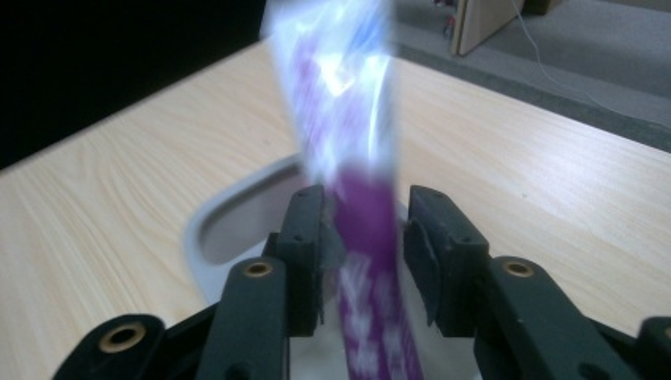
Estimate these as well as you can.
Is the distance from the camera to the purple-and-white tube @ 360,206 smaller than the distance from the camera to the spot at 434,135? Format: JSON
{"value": true}

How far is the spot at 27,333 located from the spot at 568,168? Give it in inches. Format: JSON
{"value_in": 16.8}

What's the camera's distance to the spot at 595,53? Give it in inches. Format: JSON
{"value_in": 61.6}

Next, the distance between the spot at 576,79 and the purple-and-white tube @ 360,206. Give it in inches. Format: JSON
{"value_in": 69.5}

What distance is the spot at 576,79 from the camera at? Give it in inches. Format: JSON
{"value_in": 57.0}

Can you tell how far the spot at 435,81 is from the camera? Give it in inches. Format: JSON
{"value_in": 15.2}

